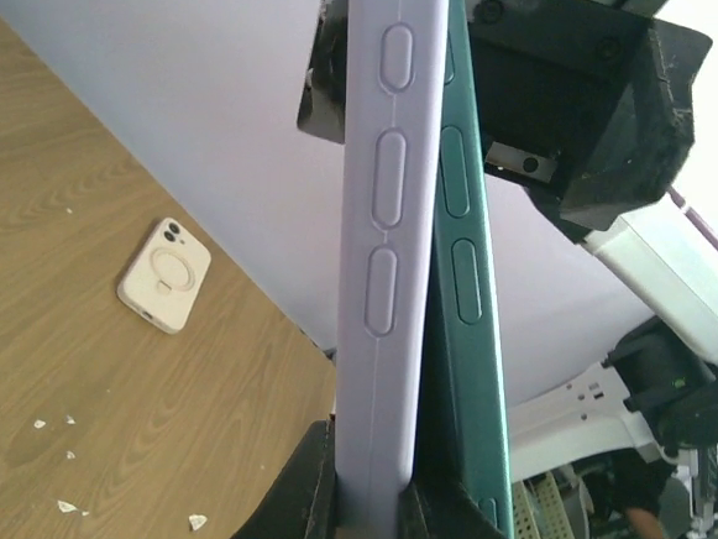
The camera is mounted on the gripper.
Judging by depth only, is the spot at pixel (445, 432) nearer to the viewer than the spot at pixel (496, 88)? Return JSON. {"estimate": true}
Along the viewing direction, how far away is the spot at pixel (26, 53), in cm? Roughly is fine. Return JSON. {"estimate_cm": 56}
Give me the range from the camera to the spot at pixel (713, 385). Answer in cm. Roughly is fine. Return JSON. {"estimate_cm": 36}
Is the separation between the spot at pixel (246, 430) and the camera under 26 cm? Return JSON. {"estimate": false}
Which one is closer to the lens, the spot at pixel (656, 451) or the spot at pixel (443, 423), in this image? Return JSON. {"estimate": "spot at pixel (443, 423)"}
